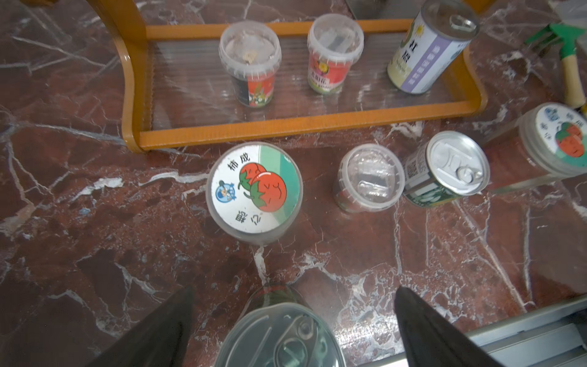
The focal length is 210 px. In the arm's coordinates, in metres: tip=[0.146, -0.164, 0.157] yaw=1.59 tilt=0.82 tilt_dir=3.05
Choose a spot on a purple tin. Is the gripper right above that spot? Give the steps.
Purple tin: pixel (426, 51)
Spot straight below the gripper: (276, 276)
Error right in the picture: about 0.180 m
Error up in the picture: about 0.253 m
Picture right, in the arm's axes = (cos(yaw), sin(yaw)) = (cos(1.59), sin(1.59)) = (-0.019, 1.000)
Picture up, in the arm's axes = (-sin(yaw), cos(yaw)) = (-1.000, -0.019)
Move = error right * picture right + error up * picture up = 0.180 * (-0.019, 1.000) + 0.253 * (-1.000, -0.019) = (-0.256, 0.175) m
Goal = tip + move = (0.146, -0.164) + (-0.256, 0.175) = (-0.110, 0.011) m
Distance to move = sqrt((-0.256)^2 + 0.175^2) = 0.310 m
Lined up (within 0.02 m)? 0.310 >= 0.02, so no
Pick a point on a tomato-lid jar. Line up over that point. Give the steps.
Tomato-lid jar: pixel (254, 187)
Spot straight below the gripper: (276, 276)
Error right in the picture: about -0.026 m
Error up in the picture: about 0.072 m
Picture right, in the arm's axes = (cos(yaw), sin(yaw)) = (cos(1.59), sin(1.59)) = (-0.019, 1.000)
Picture up, in the arm's axes = (-sin(yaw), cos(yaw)) = (-1.000, -0.019)
Move = error right * picture right + error up * picture up = -0.026 * (-0.019, 1.000) + 0.072 * (-1.000, -0.019) = (-0.072, -0.027) m
Goal = tip + move = (0.146, -0.164) + (-0.072, -0.027) = (0.074, -0.191) m
Distance to move = sqrt((-0.072)^2 + (-0.027)^2) = 0.077 m
Already lined up (within 0.02 m)? 0.077 >= 0.02, so no
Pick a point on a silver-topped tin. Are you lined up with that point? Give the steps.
Silver-topped tin: pixel (451, 164)
Spot straight below the gripper: (276, 276)
Error right in the picture: about 0.195 m
Error up in the picture: about 0.113 m
Picture right, in the arm's axes = (cos(yaw), sin(yaw)) = (cos(1.59), sin(1.59)) = (-0.019, 1.000)
Picture up, in the arm's axes = (-sin(yaw), cos(yaw)) = (-1.000, -0.019)
Move = error right * picture right + error up * picture up = 0.195 * (-0.019, 1.000) + 0.113 * (-1.000, -0.019) = (-0.117, 0.193) m
Goal = tip + move = (0.146, -0.164) + (-0.117, 0.193) = (0.029, 0.029) m
Distance to move = sqrt((-0.117)^2 + 0.193^2) = 0.226 m
Lined up (within 0.02 m)? 0.226 >= 0.02, so no
